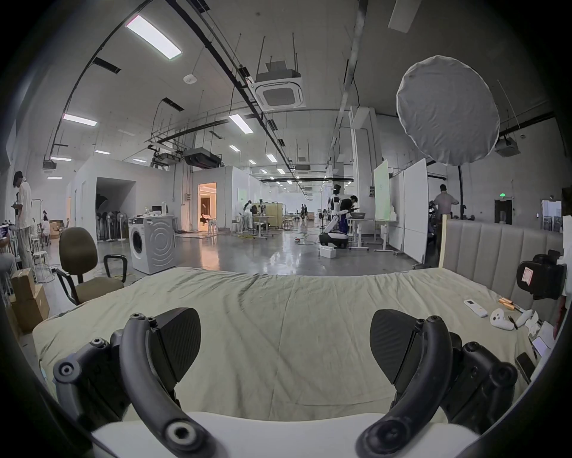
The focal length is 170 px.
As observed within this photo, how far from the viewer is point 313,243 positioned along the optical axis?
14.891 ft

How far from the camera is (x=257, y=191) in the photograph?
24.919 feet

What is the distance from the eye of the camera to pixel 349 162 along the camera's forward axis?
21.710ft

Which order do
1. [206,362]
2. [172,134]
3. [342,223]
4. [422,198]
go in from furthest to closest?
[172,134], [342,223], [422,198], [206,362]

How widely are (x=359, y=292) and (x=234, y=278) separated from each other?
67.8 centimetres

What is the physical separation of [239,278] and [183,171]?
7.467 m

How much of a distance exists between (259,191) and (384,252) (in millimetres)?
5883

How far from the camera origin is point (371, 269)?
2.331m

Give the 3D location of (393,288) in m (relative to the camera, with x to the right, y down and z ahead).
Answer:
(0.541, 0.295, 0.718)

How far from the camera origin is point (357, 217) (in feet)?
13.103

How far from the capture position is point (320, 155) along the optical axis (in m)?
7.470

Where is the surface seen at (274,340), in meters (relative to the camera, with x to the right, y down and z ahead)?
(-0.033, 0.324, 0.430)

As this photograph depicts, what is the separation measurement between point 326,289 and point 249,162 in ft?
26.309

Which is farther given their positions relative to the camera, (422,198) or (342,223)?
(342,223)

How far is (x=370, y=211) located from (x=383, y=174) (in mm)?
1944

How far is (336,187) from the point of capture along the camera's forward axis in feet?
13.177

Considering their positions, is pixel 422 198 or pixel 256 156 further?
pixel 256 156

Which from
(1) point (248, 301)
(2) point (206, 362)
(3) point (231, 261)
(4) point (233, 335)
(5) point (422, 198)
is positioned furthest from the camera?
(3) point (231, 261)

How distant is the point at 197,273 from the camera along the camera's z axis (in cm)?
95.4

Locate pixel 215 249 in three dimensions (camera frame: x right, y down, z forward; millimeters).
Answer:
(-1730, 485, 3927)

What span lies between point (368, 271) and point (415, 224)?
4.278ft

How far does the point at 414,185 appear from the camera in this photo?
2419 mm
